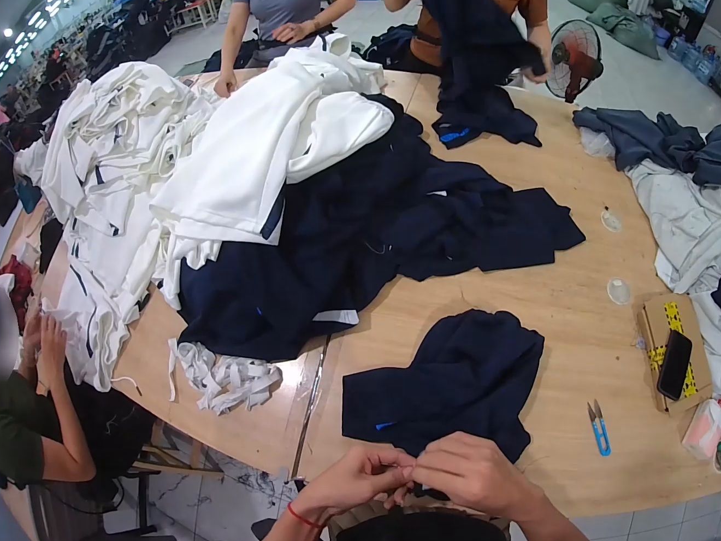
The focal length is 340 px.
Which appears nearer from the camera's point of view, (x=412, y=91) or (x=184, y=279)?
(x=184, y=279)

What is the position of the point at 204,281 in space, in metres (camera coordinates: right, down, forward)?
(-0.291, 0.019, 0.573)

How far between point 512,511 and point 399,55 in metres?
2.084

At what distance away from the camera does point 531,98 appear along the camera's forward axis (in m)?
0.900

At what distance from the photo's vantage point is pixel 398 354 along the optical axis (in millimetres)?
599

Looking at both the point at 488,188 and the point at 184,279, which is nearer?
the point at 184,279

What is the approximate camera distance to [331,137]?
1.773 feet

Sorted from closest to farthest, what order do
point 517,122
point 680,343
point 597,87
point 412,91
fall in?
point 680,343, point 517,122, point 412,91, point 597,87

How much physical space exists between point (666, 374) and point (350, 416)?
66.0cm

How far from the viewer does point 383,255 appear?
639 millimetres

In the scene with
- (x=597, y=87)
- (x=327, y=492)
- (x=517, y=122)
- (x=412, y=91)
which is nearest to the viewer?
(x=327, y=492)

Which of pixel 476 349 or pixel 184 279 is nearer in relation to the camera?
pixel 476 349

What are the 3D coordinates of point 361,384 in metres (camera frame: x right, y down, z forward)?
(-0.003, 0.206, 0.586)

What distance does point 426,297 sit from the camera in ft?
2.142

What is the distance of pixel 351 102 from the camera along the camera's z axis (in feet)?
1.870

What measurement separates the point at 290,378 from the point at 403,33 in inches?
75.58

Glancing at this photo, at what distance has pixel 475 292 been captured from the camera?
0.645 meters

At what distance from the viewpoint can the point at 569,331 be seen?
58.2 cm

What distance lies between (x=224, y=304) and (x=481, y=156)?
69.4 cm

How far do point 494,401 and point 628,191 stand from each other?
0.733m

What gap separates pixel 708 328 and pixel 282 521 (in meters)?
0.926

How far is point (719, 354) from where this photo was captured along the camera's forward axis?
41.5 centimetres

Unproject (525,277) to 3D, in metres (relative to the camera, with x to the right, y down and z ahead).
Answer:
(0.345, 0.016, 0.647)
